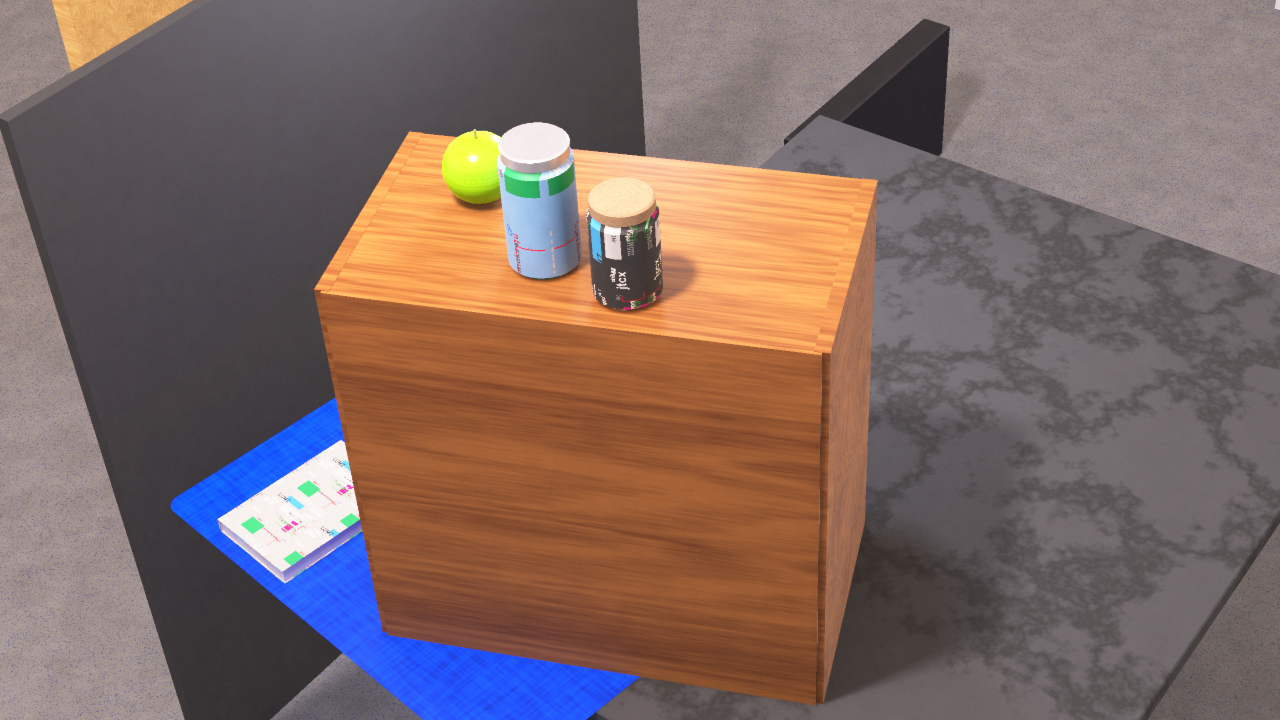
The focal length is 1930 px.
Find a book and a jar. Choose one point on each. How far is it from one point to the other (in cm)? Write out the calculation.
Book: pixel (298, 516), depth ≈ 233.2 cm
Jar: pixel (624, 243), depth ≈ 178.2 cm
Difference across the image ≈ 49.6 cm
Depth difference = 233.2 − 178.2 = 55.0 cm
Straight-line distance = √(difference across the image² + depth difference²) = √(49.6² + 55.0²) = 74.1 cm
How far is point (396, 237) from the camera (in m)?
1.948
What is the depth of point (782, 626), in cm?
203.1
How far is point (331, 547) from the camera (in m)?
2.311
